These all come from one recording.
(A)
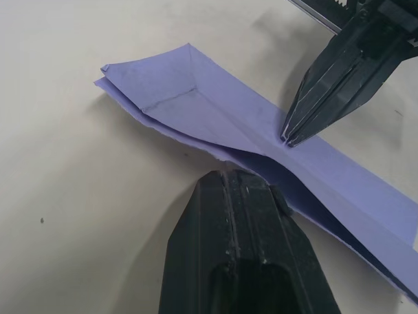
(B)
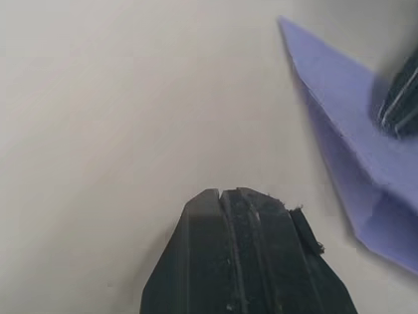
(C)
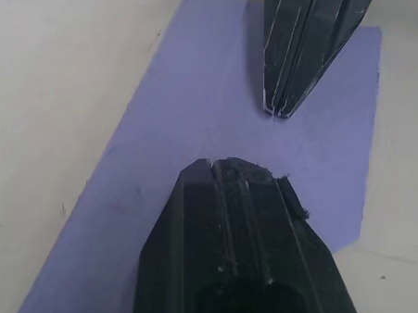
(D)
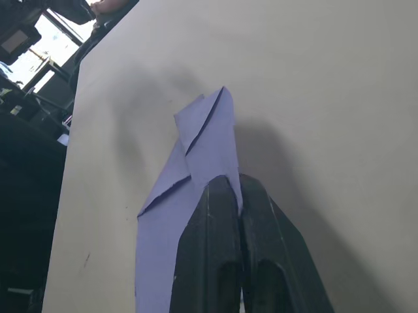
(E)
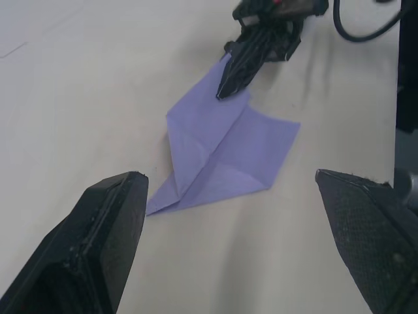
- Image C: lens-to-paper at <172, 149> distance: 97 millimetres
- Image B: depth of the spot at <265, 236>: 68 millimetres
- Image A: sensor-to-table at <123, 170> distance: 96 millimetres
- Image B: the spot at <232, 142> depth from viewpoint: 141 millimetres
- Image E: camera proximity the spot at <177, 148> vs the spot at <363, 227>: The spot at <363, 227>
